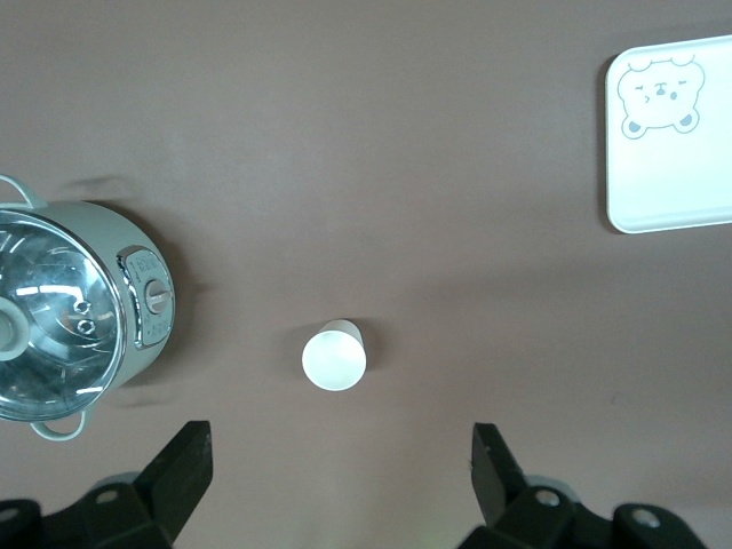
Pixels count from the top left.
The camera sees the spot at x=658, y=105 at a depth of 54.0 cm.
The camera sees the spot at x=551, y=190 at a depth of 56.6 cm.
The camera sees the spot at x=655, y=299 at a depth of 59.0 cm.
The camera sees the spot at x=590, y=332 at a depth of 60.2 cm.
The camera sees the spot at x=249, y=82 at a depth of 55.2 cm.
